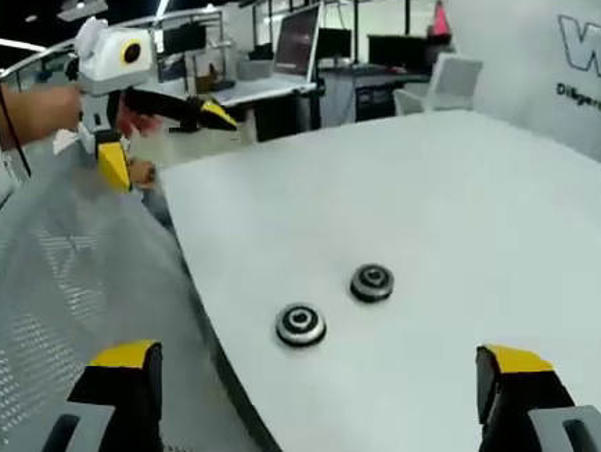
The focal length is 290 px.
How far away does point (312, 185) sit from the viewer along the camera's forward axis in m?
0.484

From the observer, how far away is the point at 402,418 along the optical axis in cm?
17.9

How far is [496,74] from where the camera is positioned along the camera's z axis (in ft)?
4.695

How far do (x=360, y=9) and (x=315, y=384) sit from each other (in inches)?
155.75

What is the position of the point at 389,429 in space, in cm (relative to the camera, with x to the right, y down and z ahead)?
(6.2, 15.3, 17.3)

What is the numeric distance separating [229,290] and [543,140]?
3.544 feet

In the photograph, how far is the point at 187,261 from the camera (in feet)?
1.109

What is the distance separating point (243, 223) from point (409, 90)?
5.888ft

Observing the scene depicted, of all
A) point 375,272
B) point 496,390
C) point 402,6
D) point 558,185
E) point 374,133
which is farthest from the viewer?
point 402,6

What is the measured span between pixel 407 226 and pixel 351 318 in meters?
0.172

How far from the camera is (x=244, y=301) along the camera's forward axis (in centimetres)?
28.7

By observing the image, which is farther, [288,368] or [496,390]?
[288,368]

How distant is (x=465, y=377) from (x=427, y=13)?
328.7 cm

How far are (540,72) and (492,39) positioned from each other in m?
0.435

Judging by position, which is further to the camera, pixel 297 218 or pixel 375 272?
pixel 297 218

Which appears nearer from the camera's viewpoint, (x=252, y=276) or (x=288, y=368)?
(x=288, y=368)

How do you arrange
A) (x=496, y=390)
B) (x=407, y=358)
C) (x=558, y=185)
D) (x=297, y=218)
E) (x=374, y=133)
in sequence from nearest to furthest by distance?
(x=496, y=390), (x=407, y=358), (x=297, y=218), (x=558, y=185), (x=374, y=133)

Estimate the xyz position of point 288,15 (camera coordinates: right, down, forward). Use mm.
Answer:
(-52, -695, 794)

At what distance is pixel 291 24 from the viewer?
2.539 ft

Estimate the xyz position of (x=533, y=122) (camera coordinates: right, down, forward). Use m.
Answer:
(1.409, -0.603, 1.275)

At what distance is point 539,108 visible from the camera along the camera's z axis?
121.7 centimetres

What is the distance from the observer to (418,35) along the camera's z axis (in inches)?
92.94

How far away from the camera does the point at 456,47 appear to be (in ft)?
5.412
